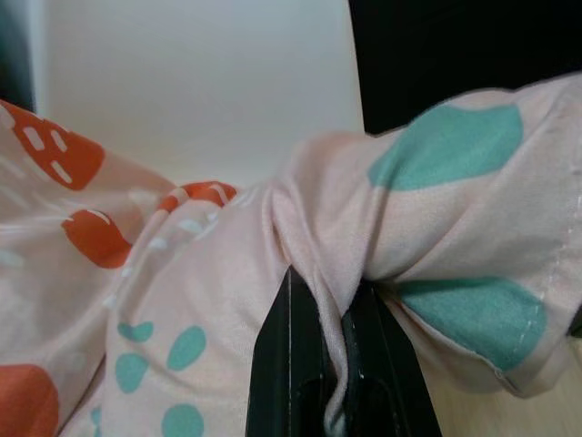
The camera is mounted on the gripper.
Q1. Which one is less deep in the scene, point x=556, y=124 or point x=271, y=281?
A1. Point x=556, y=124.

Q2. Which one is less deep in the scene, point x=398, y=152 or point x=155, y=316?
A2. Point x=398, y=152.

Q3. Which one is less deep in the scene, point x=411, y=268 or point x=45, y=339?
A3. Point x=411, y=268.

